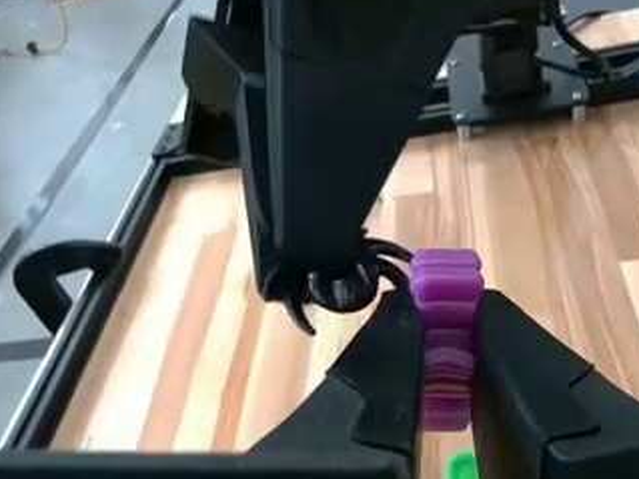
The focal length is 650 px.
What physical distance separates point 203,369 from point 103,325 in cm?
11.7

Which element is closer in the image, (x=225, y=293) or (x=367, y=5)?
(x=367, y=5)

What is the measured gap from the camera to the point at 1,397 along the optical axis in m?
1.83

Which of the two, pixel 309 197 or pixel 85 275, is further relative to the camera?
pixel 85 275

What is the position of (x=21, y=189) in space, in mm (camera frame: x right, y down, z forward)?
(-1198, -206, 2732)

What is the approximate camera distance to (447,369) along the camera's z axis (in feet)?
0.30

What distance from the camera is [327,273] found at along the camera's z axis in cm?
12.7

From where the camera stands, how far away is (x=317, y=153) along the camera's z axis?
0.389 ft

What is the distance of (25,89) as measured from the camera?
3.54 m

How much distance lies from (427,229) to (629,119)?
0.22 meters

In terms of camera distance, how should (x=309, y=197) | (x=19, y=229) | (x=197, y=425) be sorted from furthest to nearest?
(x=19, y=229)
(x=197, y=425)
(x=309, y=197)

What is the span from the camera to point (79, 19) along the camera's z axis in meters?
4.21

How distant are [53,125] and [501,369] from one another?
3.34m

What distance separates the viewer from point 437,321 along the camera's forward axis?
0.09m

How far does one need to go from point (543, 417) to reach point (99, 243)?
0.56 metres

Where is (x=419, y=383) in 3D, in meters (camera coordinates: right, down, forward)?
(0.012, 0.017, 0.074)

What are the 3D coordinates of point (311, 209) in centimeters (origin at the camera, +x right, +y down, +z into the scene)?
(-0.1, -0.6, 12.0)

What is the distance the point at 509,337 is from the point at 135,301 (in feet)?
1.71

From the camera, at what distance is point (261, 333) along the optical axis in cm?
49.9

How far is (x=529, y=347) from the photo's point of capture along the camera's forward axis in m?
0.08

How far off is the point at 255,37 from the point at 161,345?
15.73 inches

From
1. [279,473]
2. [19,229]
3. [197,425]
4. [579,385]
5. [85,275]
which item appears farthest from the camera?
[19,229]

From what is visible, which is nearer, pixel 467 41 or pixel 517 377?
pixel 517 377
